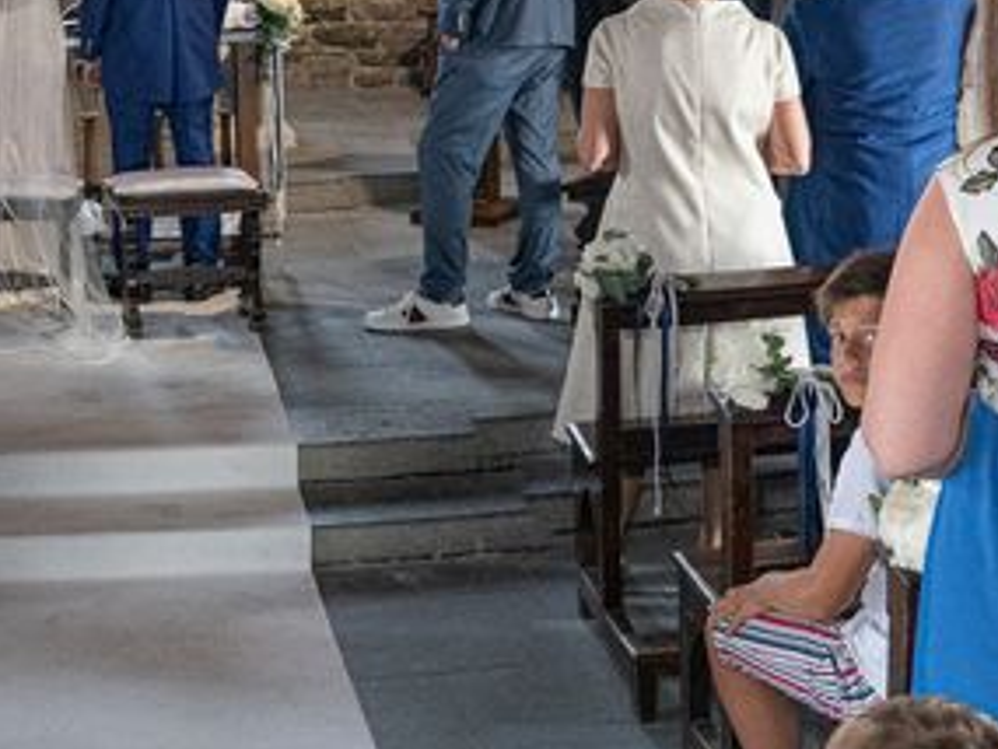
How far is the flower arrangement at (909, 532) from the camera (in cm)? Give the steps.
Edges: (923, 479), (902, 570)
True size ≈ 13.6 cm
Apparent size = √((923 − 902)² + (570 − 479)²) = 93 px
Focal length ≈ 2640 px
Distance = focal length × true size / apparent size = 2640 × 13.6 / 93 = 386.1 cm
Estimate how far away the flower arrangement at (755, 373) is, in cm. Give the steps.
Edges: (707, 366), (805, 366)
True size ≈ 20.1 cm
Apparent size = 805 − 707 = 98 px
Distance = focal length × true size / apparent size = 2640 × 20.1 / 98 = 541.5 cm
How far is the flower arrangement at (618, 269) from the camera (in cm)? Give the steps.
Edges: (576, 274), (659, 274)
True size ≈ 18.6 cm
Apparent size = 659 − 576 = 83 px
Distance = focal length × true size / apparent size = 2640 × 18.6 / 83 = 591.6 cm
